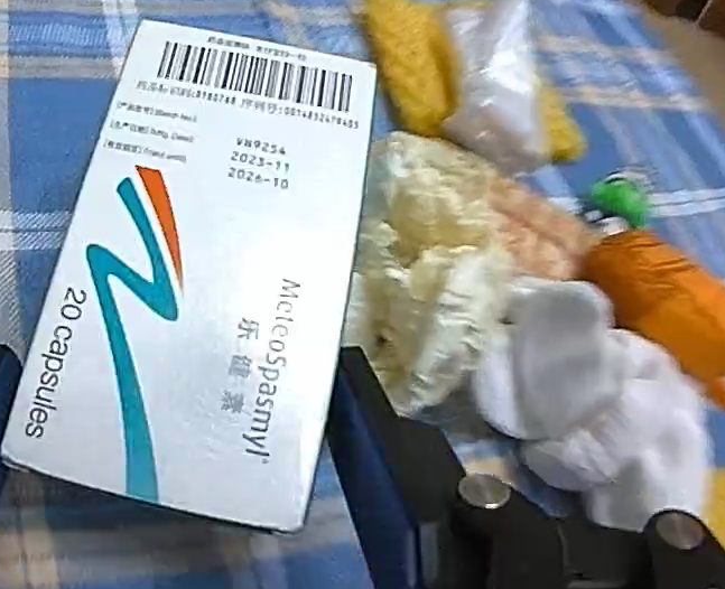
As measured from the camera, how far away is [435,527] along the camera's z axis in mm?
82

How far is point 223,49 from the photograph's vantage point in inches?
4.87

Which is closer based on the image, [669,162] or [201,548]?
[201,548]

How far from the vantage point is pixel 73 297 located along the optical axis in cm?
10.4

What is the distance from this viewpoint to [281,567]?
0.144 metres

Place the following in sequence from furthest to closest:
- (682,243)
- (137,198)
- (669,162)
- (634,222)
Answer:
(669,162) > (682,243) > (634,222) > (137,198)

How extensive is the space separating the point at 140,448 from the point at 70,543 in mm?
47

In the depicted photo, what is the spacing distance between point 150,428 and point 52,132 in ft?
0.391

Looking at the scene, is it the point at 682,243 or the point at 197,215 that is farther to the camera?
the point at 682,243

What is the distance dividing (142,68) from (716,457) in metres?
0.219

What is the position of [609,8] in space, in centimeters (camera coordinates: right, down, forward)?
(16.6, -17.0, 39.3)

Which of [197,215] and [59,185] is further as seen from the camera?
[59,185]

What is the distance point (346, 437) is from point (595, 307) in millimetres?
75

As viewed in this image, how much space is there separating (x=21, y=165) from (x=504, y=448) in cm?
15.4

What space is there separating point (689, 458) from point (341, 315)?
0.345 ft

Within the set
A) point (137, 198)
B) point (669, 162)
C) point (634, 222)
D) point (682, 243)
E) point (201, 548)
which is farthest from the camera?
point (669, 162)

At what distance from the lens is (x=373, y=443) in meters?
0.097

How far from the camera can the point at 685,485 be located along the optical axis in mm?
154

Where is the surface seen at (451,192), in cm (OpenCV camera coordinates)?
(2.1, -2.3, 15.6)

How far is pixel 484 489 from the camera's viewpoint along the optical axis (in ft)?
0.284

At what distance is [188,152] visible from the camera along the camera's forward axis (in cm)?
11.6

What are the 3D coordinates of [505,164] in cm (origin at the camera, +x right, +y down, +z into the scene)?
(4.9, -4.2, 22.5)

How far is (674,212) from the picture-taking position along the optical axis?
11.32 inches
